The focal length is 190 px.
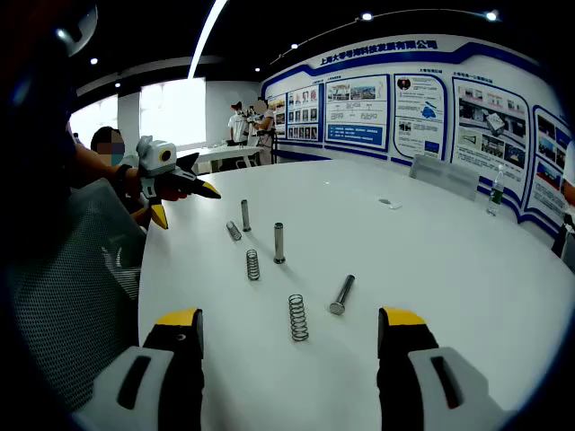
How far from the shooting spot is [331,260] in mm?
266

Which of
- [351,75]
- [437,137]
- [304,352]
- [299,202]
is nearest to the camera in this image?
[304,352]

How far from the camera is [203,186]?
0.336 metres

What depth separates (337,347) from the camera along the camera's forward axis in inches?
5.69

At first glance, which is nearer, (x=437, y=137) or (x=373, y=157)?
(x=437, y=137)

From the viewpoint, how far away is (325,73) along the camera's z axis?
2.318 metres

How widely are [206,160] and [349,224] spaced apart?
209.8 centimetres

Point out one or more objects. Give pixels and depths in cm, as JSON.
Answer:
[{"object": "display wall", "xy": [386, 99], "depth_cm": 170.8}]

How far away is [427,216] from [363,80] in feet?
7.936

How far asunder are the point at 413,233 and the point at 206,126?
4656 mm

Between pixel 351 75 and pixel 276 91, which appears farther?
pixel 276 91

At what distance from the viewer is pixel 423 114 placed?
1409mm

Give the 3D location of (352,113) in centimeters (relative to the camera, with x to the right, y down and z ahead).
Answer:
(85.1, -150.0, 221.7)

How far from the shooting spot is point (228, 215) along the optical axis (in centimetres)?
40.8

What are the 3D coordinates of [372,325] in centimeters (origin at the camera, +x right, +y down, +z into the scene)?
(8.5, 10.8, 16.3)

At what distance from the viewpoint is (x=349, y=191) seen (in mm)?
573

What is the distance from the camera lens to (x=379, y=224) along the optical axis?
1.213 feet

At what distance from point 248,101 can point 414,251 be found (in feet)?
16.568
